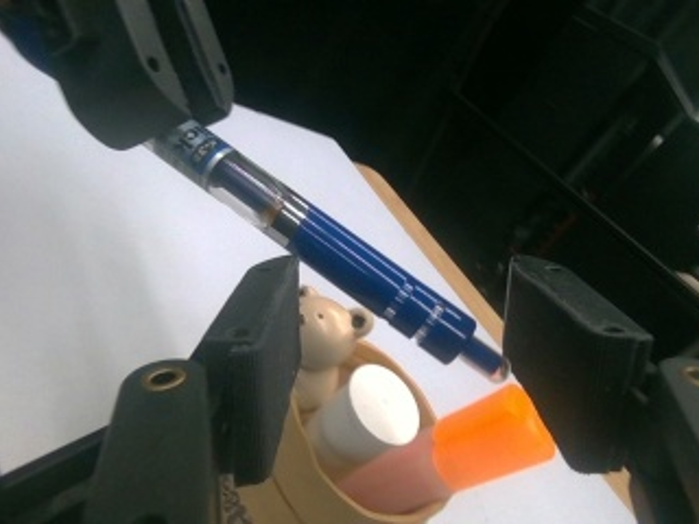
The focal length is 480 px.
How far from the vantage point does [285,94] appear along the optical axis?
47.79 inches

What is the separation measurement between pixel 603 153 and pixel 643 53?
0.66 meters

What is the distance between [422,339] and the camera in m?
0.11

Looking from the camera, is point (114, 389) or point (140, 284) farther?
point (140, 284)

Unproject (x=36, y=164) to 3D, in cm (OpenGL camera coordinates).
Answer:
(-19.1, 5.9, -28.9)

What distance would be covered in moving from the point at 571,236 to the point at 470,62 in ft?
2.98

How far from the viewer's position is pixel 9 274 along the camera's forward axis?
22.3 centimetres

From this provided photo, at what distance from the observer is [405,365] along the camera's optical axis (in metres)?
0.34

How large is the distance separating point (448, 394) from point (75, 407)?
0.24 meters

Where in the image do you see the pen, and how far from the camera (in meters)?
(328, 247), 0.100 meters

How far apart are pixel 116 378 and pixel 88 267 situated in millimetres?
72

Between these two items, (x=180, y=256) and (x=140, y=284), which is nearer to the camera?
(x=140, y=284)

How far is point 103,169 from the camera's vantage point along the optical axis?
12.81 inches

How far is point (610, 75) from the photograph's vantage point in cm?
134.7

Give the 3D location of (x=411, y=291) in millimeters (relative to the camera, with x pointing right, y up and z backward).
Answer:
(14, -7, -105)

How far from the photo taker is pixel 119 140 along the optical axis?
0.343 feet

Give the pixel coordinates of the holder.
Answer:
(328, 481)

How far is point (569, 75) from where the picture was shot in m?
1.31

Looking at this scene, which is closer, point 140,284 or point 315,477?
point 315,477
